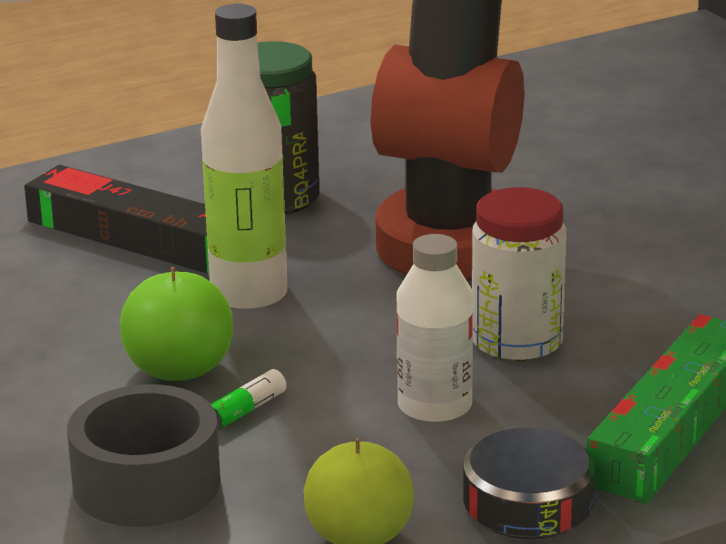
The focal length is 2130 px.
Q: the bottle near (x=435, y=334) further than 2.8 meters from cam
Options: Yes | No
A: No
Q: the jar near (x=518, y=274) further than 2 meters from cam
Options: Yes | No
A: No
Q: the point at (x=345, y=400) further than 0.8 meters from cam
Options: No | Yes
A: Yes
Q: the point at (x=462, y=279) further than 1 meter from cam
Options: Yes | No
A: Yes
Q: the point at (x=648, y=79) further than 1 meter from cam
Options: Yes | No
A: Yes
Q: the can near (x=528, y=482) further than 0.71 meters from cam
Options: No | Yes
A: Yes
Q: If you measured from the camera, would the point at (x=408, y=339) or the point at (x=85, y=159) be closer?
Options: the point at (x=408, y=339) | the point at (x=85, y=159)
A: the point at (x=408, y=339)
